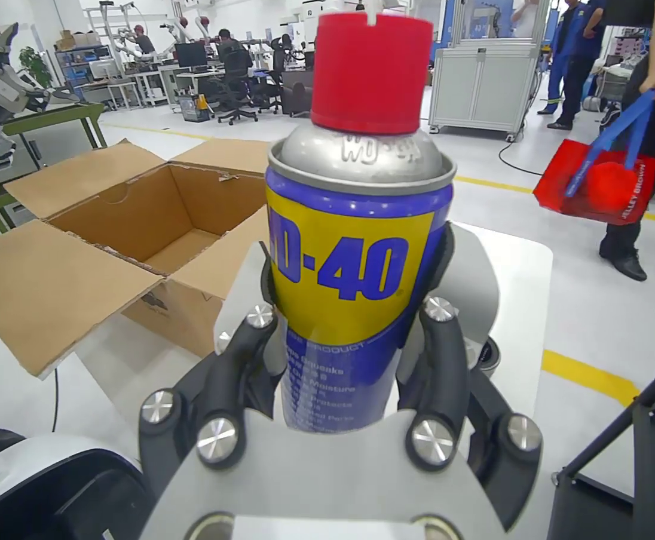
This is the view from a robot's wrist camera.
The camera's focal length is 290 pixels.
Question: need distance the blue-and-yellow spray can @ (352, 227) to the point at (71, 60)
A rough figure will do.
Answer: 242 inches.

Question: The point at (326, 527) and the blue-and-yellow spray can @ (352, 227): which of them is farther from the lens?
Answer: The blue-and-yellow spray can @ (352, 227).

Question: Work out whether the point at (104, 223) or the point at (47, 325) is the more distant one.
Answer: The point at (104, 223).

